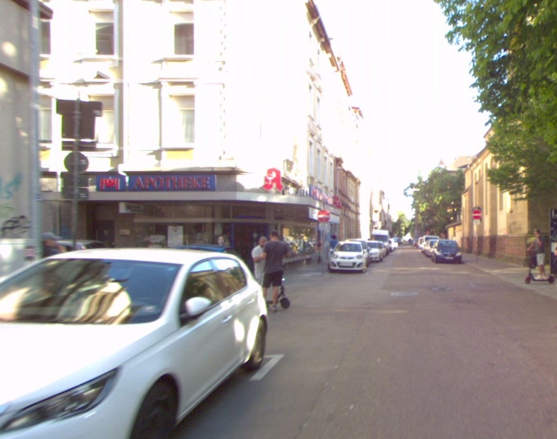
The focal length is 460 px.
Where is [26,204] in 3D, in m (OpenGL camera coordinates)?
(-3.26, 0.18, -7.91)

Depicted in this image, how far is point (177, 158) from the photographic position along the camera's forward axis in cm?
2080

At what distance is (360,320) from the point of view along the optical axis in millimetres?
9337

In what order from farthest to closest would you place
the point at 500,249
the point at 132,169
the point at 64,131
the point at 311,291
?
the point at 500,249, the point at 132,169, the point at 311,291, the point at 64,131

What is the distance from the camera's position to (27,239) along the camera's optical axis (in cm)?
783

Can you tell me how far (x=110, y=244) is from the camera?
2200 cm

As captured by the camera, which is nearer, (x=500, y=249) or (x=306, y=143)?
(x=306, y=143)

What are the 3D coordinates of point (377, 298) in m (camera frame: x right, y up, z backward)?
(2.78, -2.18, -12.56)

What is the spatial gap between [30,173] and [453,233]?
60195 millimetres

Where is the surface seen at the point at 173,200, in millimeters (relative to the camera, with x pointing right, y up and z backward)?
(-3460, 655, -19189)

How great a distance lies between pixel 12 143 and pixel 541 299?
446 inches

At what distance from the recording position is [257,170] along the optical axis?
2076cm

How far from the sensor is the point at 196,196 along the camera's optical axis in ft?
62.0

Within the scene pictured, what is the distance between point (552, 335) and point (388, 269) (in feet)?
55.9

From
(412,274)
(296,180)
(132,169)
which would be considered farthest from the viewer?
(296,180)

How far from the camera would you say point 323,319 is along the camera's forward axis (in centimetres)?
984

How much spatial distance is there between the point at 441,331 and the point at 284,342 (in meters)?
2.71

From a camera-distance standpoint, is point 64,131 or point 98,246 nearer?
point 64,131

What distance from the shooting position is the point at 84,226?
2197 centimetres

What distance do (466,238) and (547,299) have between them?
36.7m

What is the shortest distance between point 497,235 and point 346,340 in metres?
27.7

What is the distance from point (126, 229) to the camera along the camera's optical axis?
21413 millimetres
